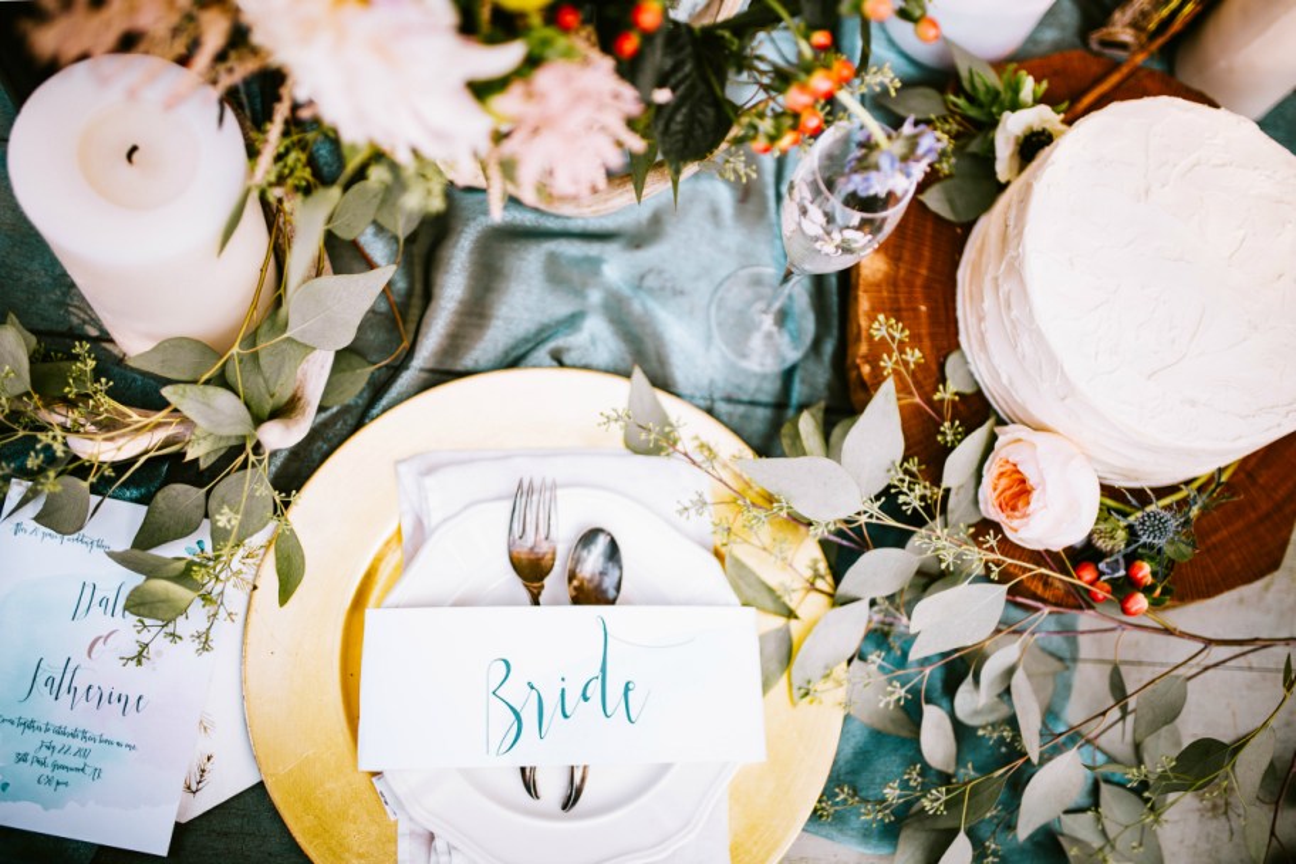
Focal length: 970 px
Q: How long is the white place card located at (559, 687) at its longest point?
A: Approx. 21.1 cm.
Q: How long is the silver fork at its longest point?
A: Approx. 17.3 cm.
Q: How long is the white wax candle located at (142, 196) at its longest point?
A: Approx. 14.0 cm.
Q: How long is the silver spoon at its longest point?
A: Approx. 15.4 cm.
Q: For a 4 cm opening, is the white wax candle located at (142, 196) narrow enough? Return a boolean.
A: False
Q: Please check if the silver fork's width goes beyond 1.2 cm. Return a boolean.
A: True
Q: Distance between the white wax candle located at (142, 196) and the silver spoon located at (591, 591) please
A: Approx. 29.0 cm.
